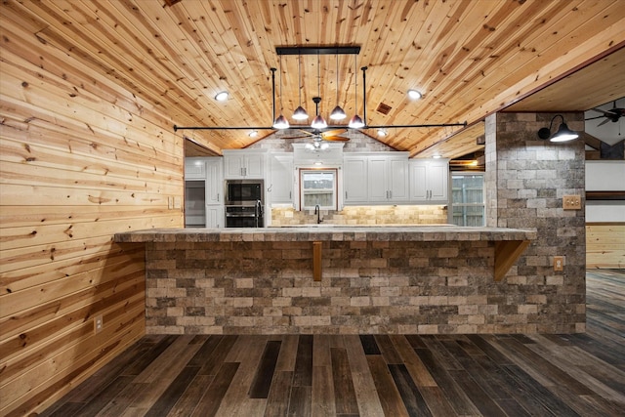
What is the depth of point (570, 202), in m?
2.93
